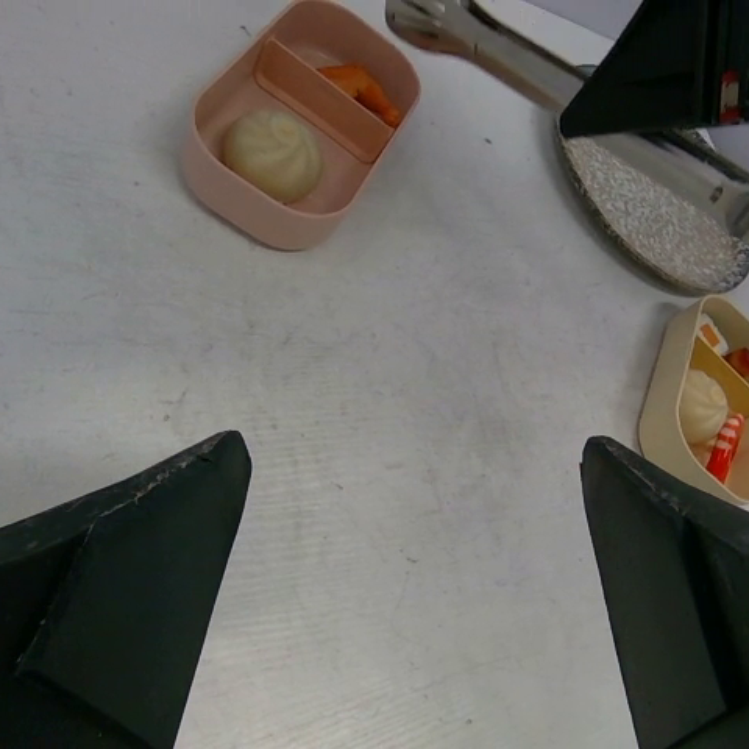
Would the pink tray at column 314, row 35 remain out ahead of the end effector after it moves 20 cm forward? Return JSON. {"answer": true}
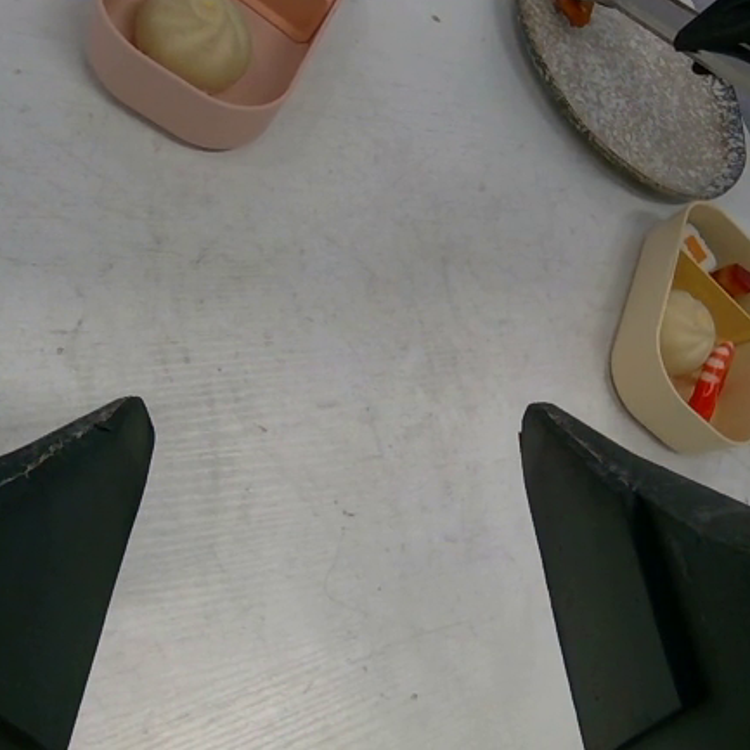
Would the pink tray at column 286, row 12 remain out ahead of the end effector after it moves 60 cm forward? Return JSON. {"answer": false}
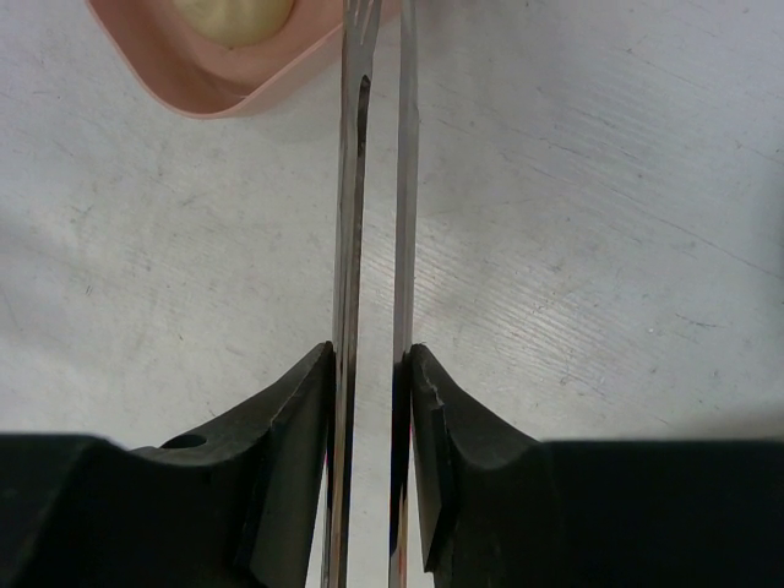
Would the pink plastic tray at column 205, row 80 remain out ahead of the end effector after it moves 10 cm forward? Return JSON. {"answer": true}
